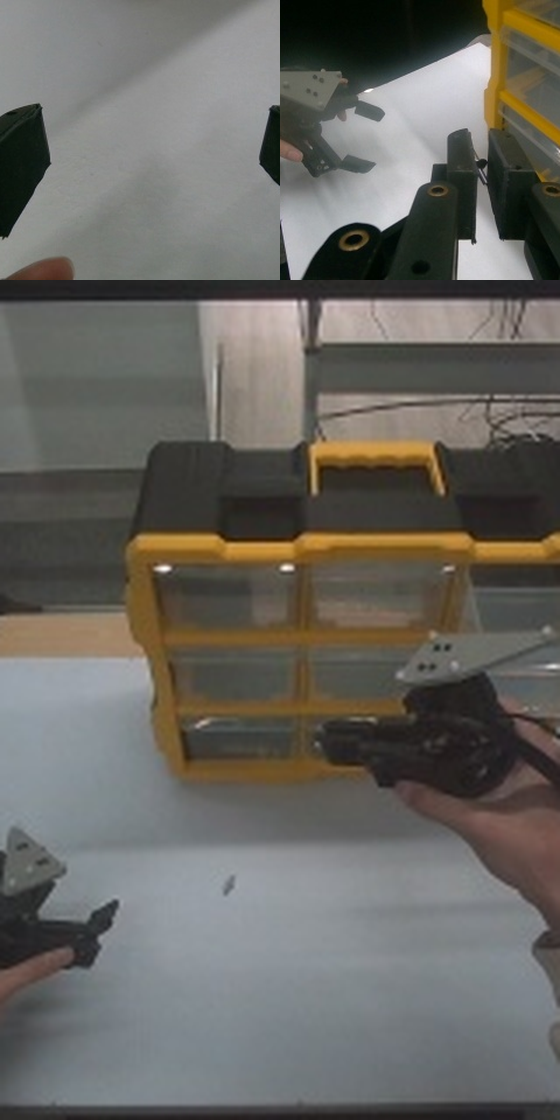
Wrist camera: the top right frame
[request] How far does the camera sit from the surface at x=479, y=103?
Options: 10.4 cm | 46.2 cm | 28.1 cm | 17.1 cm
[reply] 46.2 cm
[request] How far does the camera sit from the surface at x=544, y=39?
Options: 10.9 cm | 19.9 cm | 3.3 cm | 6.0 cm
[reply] 19.9 cm
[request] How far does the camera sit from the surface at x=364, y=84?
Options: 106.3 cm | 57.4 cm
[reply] 57.4 cm
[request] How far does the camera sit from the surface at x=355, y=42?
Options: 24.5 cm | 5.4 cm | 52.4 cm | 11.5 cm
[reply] 52.4 cm
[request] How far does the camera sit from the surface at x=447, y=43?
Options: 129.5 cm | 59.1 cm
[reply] 59.1 cm
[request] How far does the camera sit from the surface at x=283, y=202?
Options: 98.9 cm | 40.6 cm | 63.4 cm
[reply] 40.6 cm
